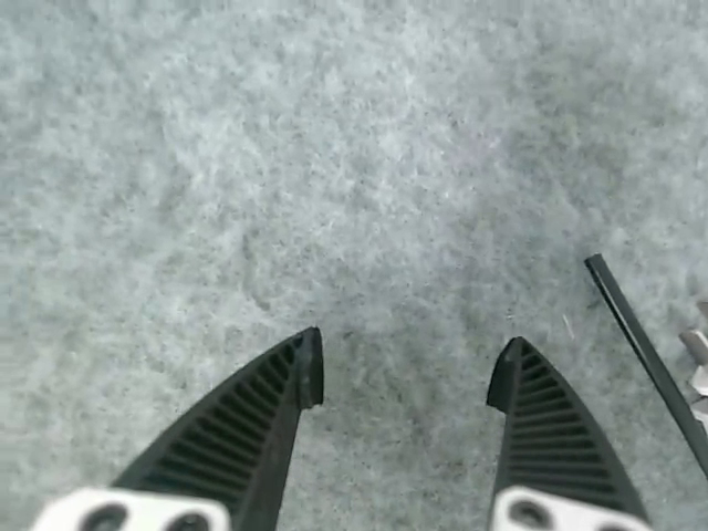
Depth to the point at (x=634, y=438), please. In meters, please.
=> about 0.146 m
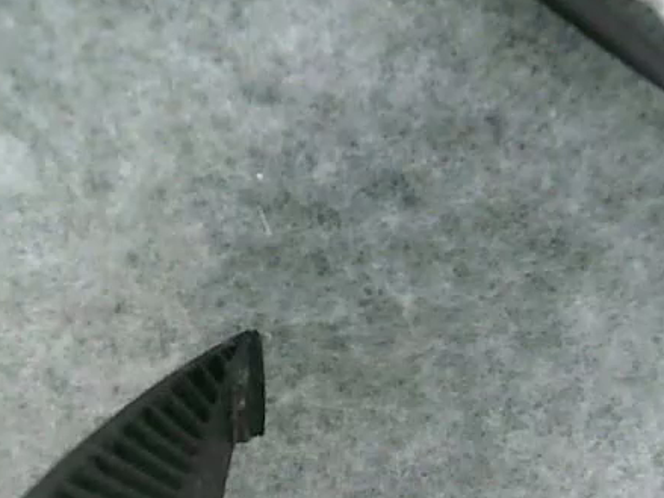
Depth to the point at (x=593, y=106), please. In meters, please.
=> about 0.122 m
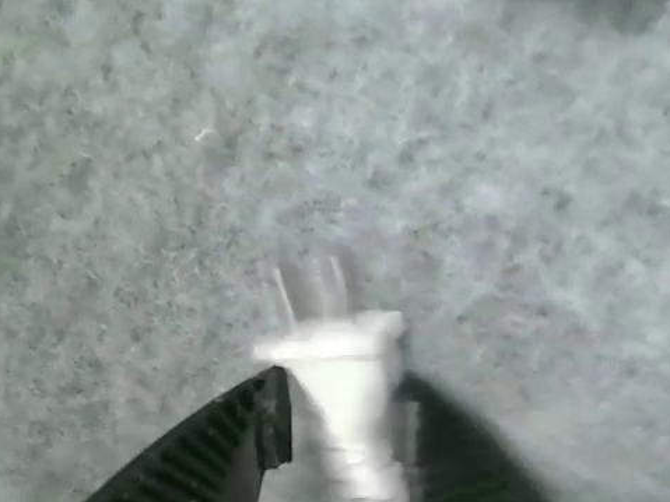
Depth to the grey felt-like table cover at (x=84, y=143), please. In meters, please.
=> about 0.133 m
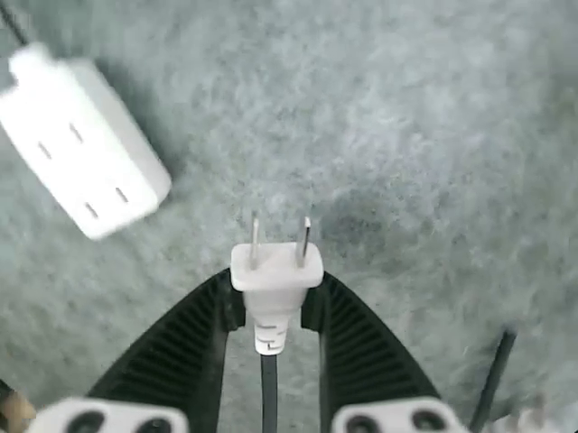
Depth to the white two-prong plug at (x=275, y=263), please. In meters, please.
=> about 0.120 m
